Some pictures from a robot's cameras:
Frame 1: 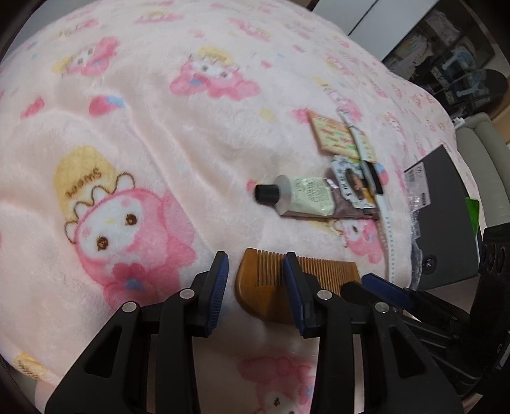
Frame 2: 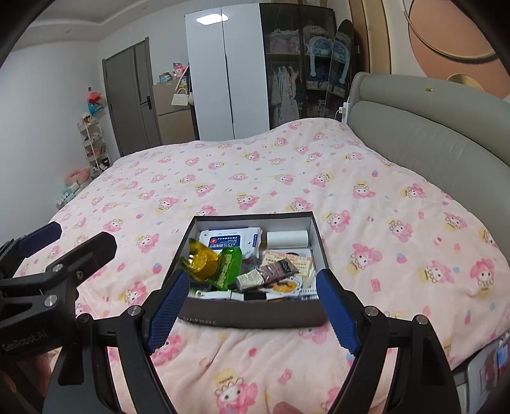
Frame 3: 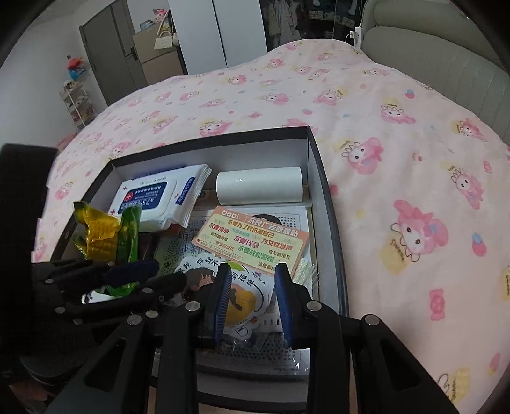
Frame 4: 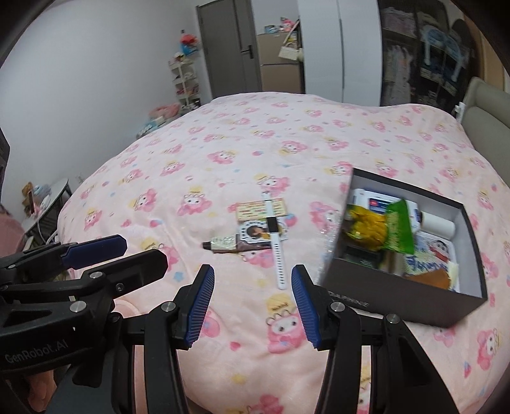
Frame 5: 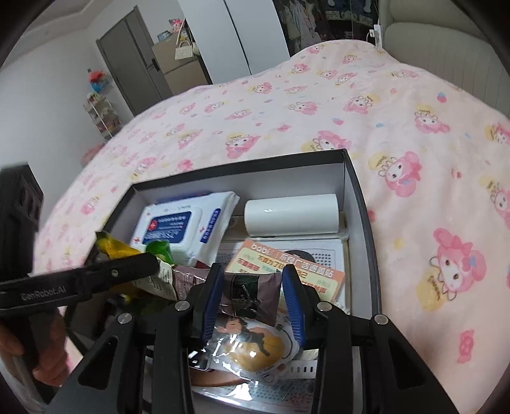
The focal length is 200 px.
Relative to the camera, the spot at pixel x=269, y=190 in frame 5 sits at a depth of 8 in.
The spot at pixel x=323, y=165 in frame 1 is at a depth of 7 in.
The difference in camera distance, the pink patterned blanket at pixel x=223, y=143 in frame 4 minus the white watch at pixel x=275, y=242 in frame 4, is 13 in.
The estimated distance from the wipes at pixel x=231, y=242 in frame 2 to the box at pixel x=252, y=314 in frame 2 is 7 in.
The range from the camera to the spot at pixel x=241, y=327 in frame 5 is 6 in.
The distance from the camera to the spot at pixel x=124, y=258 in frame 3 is 7 in.
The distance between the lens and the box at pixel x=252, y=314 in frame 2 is 12 in.
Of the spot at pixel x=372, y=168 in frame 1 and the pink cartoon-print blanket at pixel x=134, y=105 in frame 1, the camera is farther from the spot at pixel x=372, y=168 in frame 1.
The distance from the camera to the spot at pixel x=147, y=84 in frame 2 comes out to 77 in.
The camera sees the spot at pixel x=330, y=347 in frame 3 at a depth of 2 in.
